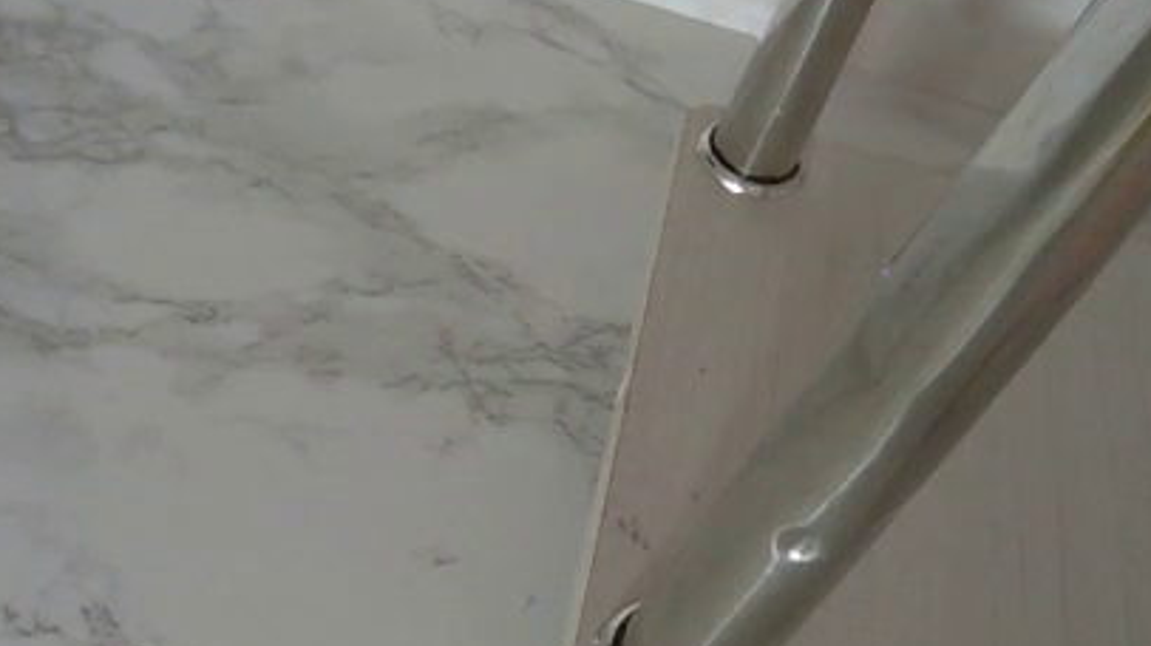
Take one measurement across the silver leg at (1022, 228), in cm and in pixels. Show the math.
Physical span ≈ 1.8 cm
Edge pixels: (961, 180), (1090, 282)
Span in pixels = √((1090 − 961)² + (282 − 180)²) = 164 px
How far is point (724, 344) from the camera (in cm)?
27.4
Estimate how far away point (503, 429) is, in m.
0.327
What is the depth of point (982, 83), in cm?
45.5
